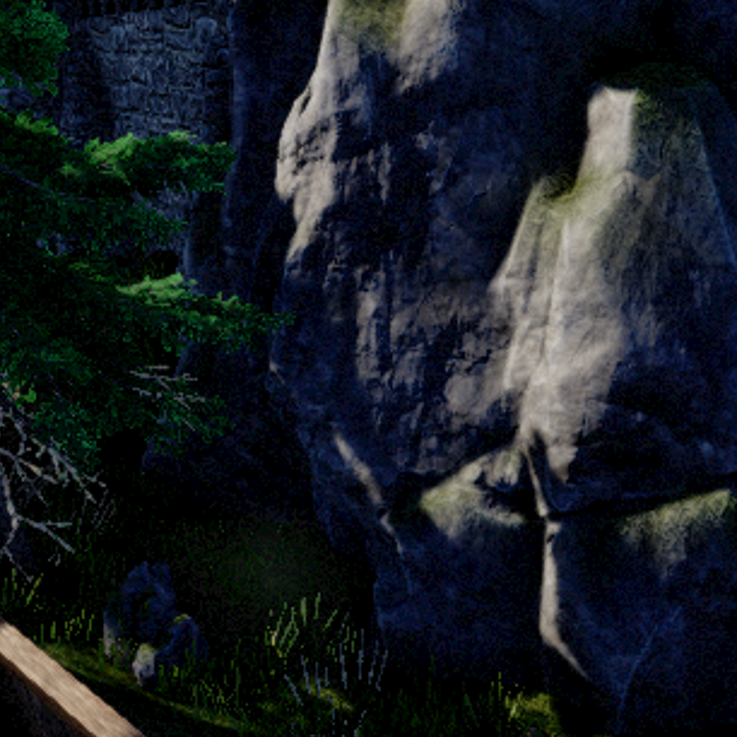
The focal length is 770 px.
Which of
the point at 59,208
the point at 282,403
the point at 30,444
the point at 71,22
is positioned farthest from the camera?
the point at 71,22

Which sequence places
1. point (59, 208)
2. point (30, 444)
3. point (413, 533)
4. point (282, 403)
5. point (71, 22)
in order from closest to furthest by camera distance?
1. point (59, 208)
2. point (413, 533)
3. point (282, 403)
4. point (30, 444)
5. point (71, 22)

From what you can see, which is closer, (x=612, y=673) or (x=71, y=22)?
(x=612, y=673)

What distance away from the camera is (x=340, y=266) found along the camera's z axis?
914cm

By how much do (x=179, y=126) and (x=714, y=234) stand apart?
1174cm

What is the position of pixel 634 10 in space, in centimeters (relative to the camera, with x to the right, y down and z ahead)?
(310, -415, 837)

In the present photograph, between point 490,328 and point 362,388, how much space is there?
1.66 metres

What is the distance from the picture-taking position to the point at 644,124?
24.5ft

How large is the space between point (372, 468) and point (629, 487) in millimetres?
2917

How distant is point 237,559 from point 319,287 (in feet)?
12.8

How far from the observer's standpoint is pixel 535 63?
329 inches

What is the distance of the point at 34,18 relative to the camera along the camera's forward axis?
632 centimetres

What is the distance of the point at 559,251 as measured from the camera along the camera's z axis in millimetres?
7851

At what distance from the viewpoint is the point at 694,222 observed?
7276 millimetres

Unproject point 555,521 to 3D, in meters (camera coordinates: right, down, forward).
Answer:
(1.98, 1.58, 7.98)

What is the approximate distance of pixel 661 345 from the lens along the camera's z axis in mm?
7319

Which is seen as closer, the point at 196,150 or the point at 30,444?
the point at 196,150

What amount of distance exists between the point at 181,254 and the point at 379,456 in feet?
21.8

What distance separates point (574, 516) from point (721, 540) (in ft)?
4.69

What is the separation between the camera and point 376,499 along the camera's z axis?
8951mm

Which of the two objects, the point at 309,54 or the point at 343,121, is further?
the point at 309,54

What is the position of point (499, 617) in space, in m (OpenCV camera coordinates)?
(1.46, 2.66, 8.38)

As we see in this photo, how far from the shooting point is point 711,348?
7.18 meters
